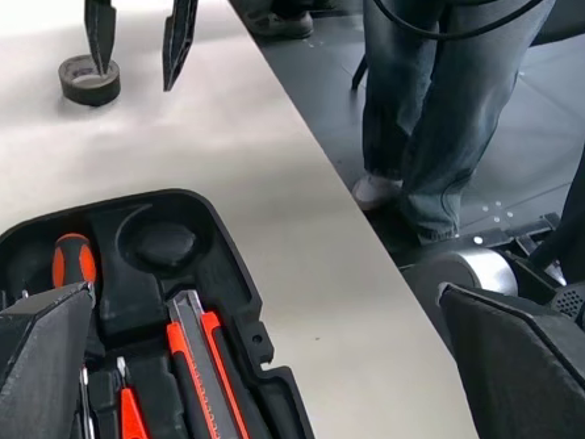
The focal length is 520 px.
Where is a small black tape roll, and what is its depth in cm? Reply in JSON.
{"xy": [84, 86], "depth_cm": 41.2}
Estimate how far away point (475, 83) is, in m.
0.98
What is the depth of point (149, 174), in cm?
36.9
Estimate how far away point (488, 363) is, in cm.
8.7
